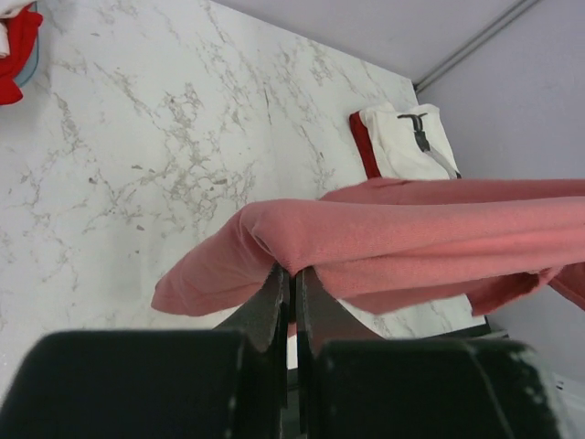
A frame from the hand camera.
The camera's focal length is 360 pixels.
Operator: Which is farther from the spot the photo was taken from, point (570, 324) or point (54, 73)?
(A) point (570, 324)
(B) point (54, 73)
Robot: A
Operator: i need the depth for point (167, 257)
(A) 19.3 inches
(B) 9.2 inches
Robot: A
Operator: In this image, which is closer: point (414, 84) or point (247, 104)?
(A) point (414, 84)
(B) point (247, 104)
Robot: B
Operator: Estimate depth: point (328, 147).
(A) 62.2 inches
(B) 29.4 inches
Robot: B
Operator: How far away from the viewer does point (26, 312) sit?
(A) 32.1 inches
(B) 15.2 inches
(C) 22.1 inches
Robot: B
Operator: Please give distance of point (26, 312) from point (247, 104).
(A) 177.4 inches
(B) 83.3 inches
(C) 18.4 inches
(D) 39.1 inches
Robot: C
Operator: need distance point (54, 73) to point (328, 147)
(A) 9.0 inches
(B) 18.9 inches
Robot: B
